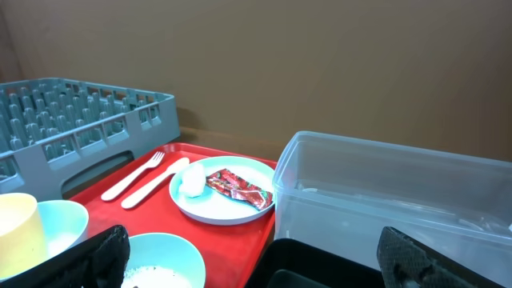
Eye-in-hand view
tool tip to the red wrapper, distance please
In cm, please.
35.7 cm
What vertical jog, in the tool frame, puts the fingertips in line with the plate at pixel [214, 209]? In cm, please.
down: 18.4 cm
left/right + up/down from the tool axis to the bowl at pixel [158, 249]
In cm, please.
left: 10.4 cm, down: 15.1 cm
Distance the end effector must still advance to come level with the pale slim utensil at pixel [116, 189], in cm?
28.2 cm
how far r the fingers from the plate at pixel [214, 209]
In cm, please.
31.2 cm
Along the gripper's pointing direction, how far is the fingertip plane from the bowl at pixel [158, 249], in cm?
13.6 cm
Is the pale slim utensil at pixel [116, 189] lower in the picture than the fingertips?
no
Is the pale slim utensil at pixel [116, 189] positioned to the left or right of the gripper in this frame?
left
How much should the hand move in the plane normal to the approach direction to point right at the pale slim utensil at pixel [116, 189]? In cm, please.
left: 22.8 cm, down: 17.5 cm
